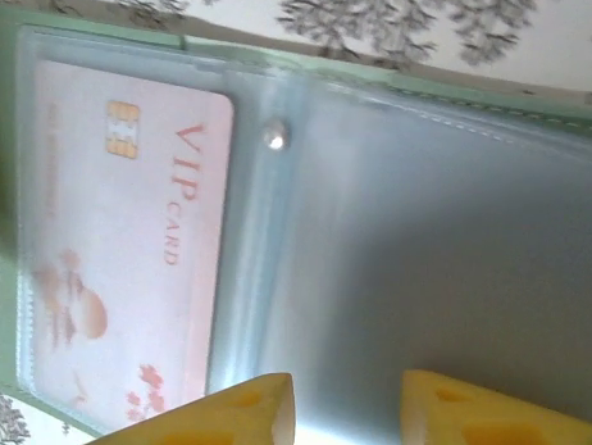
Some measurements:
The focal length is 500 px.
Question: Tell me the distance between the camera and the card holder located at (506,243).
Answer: 3.3 in.

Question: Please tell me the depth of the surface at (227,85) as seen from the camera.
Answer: Depth: 4.1 in.

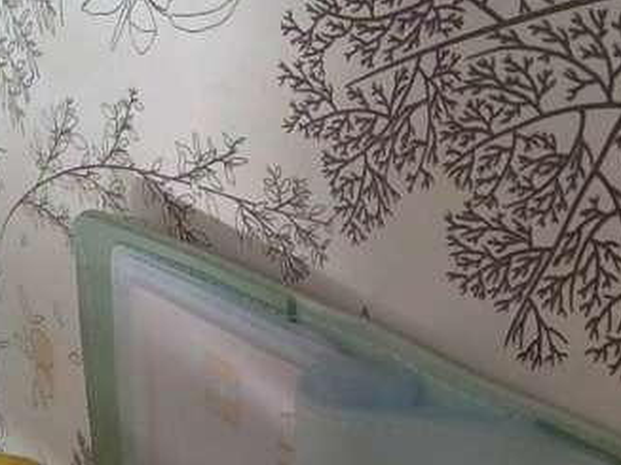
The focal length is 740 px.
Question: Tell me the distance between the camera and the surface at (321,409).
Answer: 3.9 in.

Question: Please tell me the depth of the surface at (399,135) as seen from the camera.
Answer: Depth: 4.0 in.

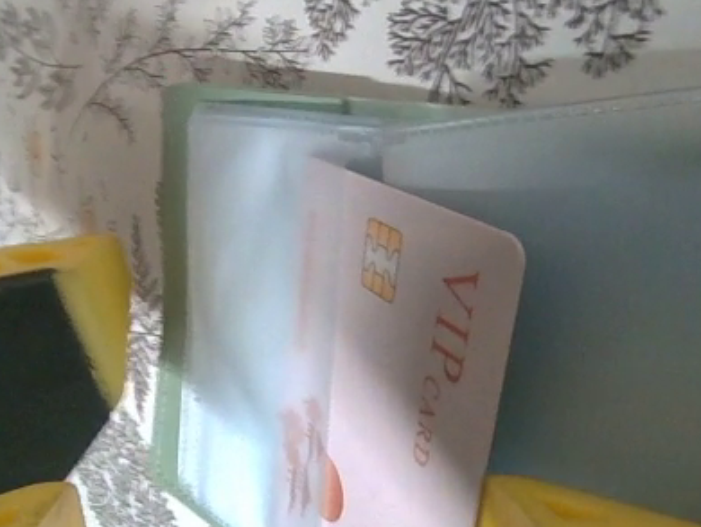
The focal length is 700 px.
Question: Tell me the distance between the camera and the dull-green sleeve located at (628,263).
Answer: 3.7 in.

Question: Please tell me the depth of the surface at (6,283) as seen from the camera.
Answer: Depth: 4.8 in.

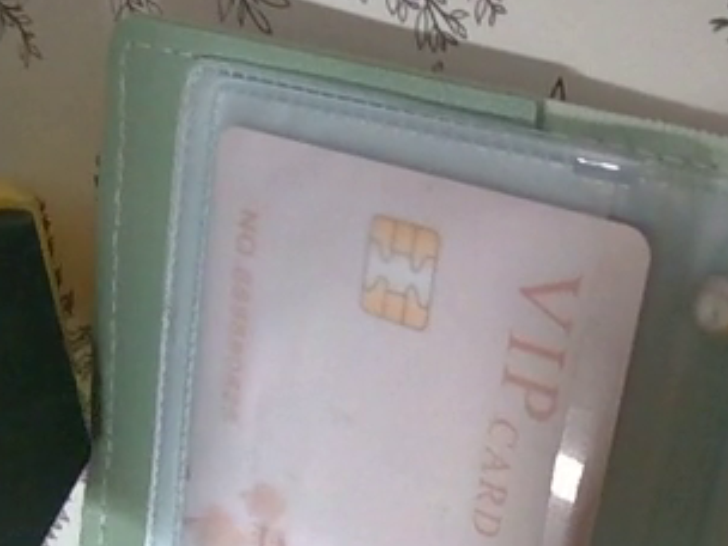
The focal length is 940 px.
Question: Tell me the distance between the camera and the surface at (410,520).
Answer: 4.4 in.

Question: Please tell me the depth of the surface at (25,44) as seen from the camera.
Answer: Depth: 5.8 in.

